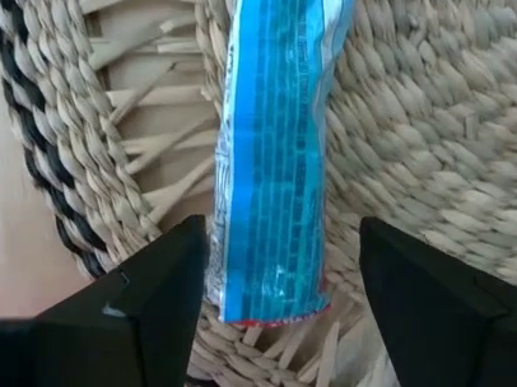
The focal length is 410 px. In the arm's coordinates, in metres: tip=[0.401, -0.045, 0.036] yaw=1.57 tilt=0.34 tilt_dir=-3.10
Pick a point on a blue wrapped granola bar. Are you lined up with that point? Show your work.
Blue wrapped granola bar: at (273, 147)
Where the gripper would land: (283, 233)
Gap right in the image ~ -0.003 m
Gap up in the image ~ 0.023 m
Image right, in the arm's axes = (cos(yaw), sin(yaw)) = (cos(1.57), sin(1.57)) = (0.001, 1.000)
Image up, in the arm's axes = (-sin(yaw), cos(yaw)) = (-1.000, 0.001)
Move = gap right * image right + gap up * image up = -0.003 * (0.001, 1.000) + 0.023 * (-1.000, 0.001) = (-0.023, -0.003) m
Target = tip + move = (0.401, -0.045) + (-0.023, -0.003) = (0.378, -0.048) m
Distance to move = sqrt((-0.023)**2 + (-0.003)**2) = 0.023 m
Lined up (within 0.02 m)? 0.023 >= 0.02, so no
